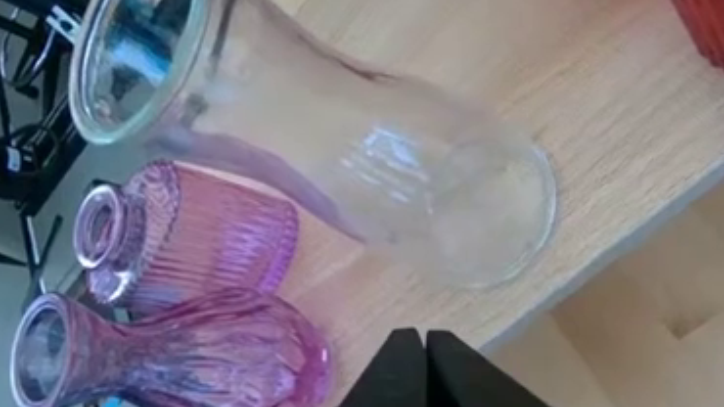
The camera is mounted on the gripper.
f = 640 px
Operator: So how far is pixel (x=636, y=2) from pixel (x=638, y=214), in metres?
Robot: 0.074 metres
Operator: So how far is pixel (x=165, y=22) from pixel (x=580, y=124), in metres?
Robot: 0.150 metres
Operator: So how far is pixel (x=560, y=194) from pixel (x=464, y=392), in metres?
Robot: 0.155 metres
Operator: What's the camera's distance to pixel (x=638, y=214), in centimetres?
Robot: 20.2 centimetres
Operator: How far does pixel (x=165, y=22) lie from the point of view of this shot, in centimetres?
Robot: 12.4 centimetres
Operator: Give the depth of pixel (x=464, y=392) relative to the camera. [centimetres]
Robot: 7.8 centimetres
